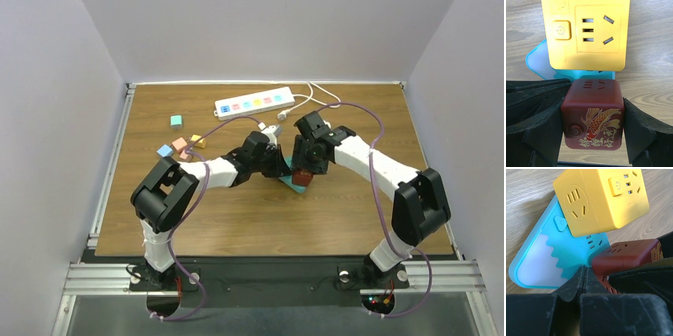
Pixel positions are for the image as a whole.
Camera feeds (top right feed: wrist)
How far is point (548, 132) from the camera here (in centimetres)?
9.8

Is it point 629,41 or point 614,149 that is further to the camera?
point 629,41

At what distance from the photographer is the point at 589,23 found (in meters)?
0.105

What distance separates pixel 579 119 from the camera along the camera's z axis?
120 millimetres

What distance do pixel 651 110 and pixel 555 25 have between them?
20.8 cm

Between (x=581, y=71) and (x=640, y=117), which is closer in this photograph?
(x=640, y=117)

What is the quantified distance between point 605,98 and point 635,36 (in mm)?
113

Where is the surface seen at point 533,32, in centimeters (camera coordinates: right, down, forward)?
(-8.7, -7.9, 21.9)

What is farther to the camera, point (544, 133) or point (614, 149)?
point (614, 149)

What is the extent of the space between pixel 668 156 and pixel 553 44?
109 mm

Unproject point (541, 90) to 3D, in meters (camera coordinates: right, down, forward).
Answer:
(-0.051, 0.007, 0.151)

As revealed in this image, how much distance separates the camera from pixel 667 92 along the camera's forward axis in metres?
0.213

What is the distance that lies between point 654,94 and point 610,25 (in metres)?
0.161

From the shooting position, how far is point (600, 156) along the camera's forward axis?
0.325m

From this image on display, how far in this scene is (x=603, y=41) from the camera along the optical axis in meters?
0.108

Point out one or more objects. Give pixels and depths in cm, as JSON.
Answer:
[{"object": "yellow cube plug", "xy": [587, 33], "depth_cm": 10.7}, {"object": "teal triangular block", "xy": [539, 64], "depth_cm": 18.2}, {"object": "dark red cube plug", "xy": [592, 113], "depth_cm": 11.7}]

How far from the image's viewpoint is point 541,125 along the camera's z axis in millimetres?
86

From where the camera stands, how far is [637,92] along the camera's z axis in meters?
0.226
